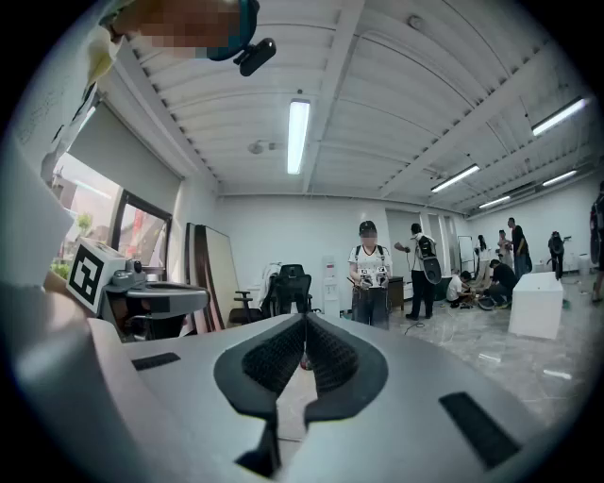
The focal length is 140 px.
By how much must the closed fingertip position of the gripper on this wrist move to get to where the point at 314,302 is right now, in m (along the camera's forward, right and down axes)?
(2.885, 0.264, 1.332)

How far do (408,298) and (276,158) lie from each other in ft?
14.78

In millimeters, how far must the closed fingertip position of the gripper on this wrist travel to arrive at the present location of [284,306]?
2068

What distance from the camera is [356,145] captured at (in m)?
2.18

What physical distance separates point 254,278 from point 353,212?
291.5 centimetres

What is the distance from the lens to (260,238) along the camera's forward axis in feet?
10.32

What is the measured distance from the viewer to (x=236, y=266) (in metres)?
2.96

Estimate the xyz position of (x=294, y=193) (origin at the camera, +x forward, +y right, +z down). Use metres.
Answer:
(3.296, -0.197, -1.102)

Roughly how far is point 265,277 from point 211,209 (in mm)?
2066

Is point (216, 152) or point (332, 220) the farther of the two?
point (332, 220)

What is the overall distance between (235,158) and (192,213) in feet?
4.17

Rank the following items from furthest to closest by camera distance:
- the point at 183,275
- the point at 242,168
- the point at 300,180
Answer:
the point at 300,180
the point at 242,168
the point at 183,275

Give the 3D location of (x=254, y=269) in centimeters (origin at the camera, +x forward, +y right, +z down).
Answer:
(299.8, -107.3, 64.8)

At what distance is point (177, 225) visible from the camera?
1.87m

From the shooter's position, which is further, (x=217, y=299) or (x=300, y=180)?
(x=300, y=180)

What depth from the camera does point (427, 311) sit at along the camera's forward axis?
6.717 feet

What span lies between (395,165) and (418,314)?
3141 millimetres

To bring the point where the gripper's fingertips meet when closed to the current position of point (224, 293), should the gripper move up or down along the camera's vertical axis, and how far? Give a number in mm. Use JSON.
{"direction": "down", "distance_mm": 892}

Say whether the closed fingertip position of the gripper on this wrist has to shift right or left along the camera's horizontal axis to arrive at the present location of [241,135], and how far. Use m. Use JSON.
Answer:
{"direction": "left", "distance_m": 0.944}

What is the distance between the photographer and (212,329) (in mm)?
1818

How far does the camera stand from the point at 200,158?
2046mm

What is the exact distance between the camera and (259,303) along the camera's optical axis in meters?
2.00

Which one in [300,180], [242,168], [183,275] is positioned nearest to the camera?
[183,275]

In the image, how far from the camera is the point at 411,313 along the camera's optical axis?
7.385 feet

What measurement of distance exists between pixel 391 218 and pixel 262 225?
352.9cm

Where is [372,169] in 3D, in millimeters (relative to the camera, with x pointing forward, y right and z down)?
(2798, 1542, -1577)
